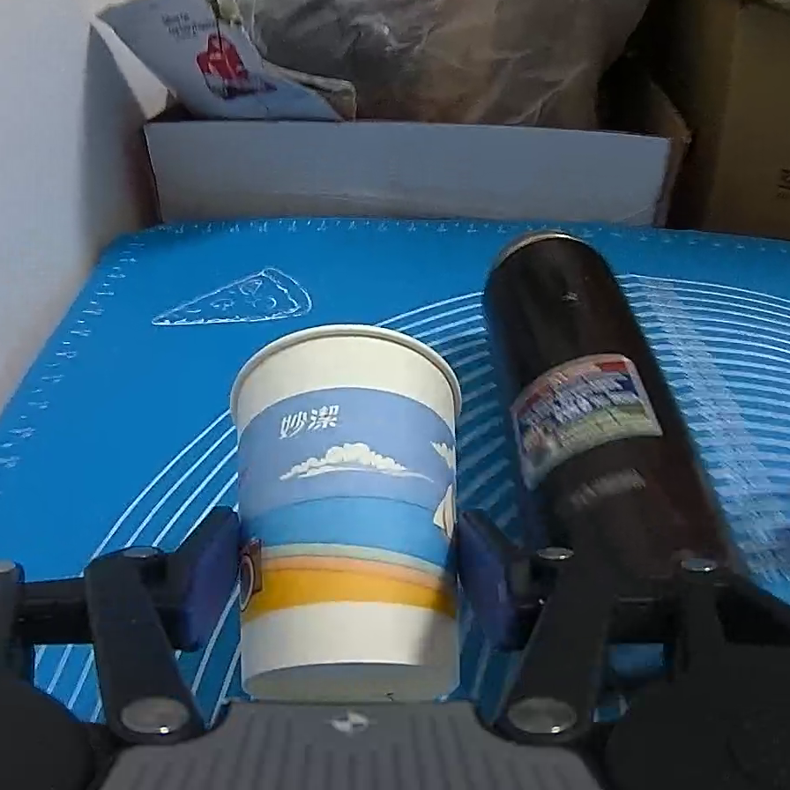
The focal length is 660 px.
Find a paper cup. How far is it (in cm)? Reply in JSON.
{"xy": [346, 413], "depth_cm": 14.8}
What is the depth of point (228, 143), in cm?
42.5
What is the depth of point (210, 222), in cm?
43.6
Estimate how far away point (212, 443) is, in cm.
27.4
